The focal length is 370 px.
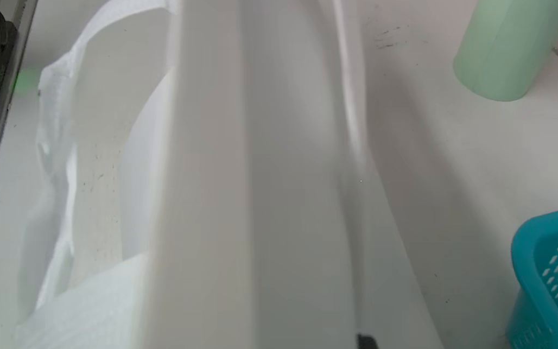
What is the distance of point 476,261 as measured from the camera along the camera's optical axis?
0.31m

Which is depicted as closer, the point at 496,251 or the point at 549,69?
the point at 496,251

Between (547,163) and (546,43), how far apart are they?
0.13 meters

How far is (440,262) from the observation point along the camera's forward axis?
31.1 cm

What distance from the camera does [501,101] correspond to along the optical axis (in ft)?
1.39

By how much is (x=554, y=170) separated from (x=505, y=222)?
102 mm

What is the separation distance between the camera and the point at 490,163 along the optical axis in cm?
37.0

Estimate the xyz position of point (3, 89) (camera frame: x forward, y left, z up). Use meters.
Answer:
(0.449, 0.292, 0.088)

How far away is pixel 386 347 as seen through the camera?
0.602 feet

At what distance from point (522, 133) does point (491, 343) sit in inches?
9.55

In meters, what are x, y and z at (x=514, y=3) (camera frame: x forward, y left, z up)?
(0.339, -0.249, 0.169)

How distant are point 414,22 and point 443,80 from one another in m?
0.13

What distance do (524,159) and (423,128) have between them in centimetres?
11.8

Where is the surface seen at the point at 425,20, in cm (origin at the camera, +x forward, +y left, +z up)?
(52.8, -22.9, 22.5)

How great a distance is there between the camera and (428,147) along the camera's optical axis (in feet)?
1.26

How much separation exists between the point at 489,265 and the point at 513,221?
5.8 cm

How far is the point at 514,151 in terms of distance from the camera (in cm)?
37.8

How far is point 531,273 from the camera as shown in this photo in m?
0.20

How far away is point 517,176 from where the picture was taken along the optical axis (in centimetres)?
36.0
